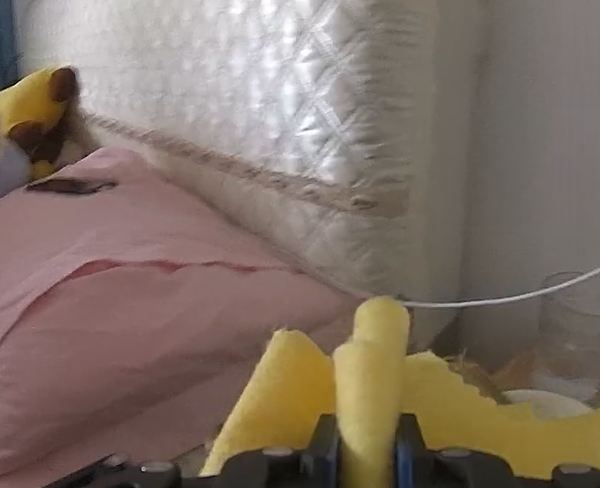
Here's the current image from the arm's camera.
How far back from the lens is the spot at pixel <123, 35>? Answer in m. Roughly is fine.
0.87

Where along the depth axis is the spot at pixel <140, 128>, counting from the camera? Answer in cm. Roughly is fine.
86

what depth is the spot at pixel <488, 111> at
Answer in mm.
532

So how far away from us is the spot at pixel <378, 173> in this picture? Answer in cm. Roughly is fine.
50

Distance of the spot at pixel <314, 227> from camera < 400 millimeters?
No.

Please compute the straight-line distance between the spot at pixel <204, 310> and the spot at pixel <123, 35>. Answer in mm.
605

